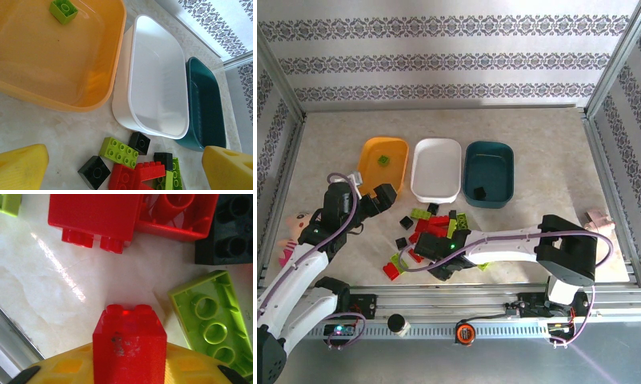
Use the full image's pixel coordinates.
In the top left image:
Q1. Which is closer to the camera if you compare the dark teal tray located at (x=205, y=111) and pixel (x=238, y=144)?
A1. the dark teal tray located at (x=205, y=111)

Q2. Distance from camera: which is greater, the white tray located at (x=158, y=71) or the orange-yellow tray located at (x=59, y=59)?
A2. the white tray

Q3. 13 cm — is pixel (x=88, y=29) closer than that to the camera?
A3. nope

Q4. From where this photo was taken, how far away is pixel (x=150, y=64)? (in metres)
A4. 0.389 m

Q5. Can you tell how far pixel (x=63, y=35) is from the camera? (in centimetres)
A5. 26.1 cm

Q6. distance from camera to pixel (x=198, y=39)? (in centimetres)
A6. 65.6 cm

